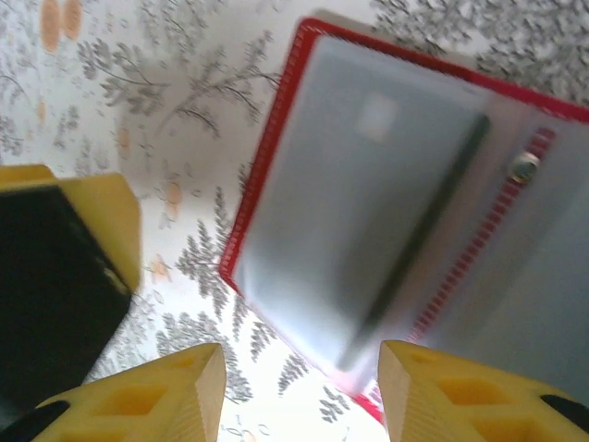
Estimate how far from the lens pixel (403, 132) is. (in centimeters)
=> 10.5 cm.
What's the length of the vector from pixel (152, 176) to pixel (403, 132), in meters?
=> 0.140 m.
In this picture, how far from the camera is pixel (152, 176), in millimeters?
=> 194 mm.
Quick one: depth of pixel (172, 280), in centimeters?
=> 19.1 cm.
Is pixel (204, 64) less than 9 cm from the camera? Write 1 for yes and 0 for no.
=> 0
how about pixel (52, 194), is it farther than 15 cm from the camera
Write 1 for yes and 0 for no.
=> 0
